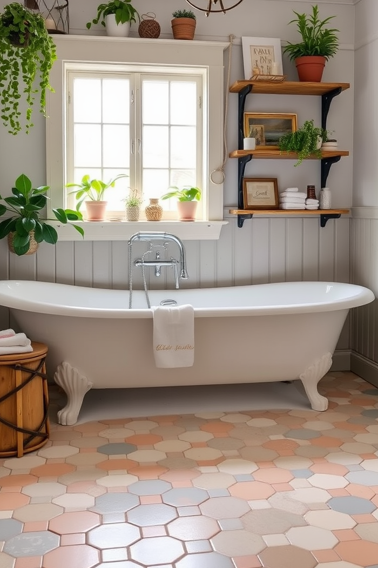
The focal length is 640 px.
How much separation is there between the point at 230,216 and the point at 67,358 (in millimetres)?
1577

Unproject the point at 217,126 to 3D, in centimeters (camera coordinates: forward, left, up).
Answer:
(419, -19, 105)

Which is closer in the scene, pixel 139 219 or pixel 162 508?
pixel 162 508

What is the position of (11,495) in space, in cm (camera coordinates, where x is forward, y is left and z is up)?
(256, 70, -84)

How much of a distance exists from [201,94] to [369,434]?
2429 mm

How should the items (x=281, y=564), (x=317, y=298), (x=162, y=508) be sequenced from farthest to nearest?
1. (x=317, y=298)
2. (x=162, y=508)
3. (x=281, y=564)

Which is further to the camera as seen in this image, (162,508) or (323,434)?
(323,434)

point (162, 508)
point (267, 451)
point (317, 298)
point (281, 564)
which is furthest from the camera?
point (317, 298)

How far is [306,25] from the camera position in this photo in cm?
423

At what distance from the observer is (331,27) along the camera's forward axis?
169 inches

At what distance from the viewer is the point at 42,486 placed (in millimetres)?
2645

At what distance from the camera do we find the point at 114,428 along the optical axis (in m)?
3.33

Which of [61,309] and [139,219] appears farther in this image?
[139,219]

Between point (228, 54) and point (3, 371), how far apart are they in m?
2.56

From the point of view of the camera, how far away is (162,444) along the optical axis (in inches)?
122

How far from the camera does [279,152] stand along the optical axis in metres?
4.05

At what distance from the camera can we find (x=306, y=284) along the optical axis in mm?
4156

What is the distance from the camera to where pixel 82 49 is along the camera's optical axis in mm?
3968

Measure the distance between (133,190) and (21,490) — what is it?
2186 mm

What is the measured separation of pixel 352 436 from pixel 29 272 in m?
2.21

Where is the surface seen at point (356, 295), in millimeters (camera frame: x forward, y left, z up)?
(3558, -936, -64)

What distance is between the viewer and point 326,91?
421 cm

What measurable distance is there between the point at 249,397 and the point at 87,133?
6.55 ft
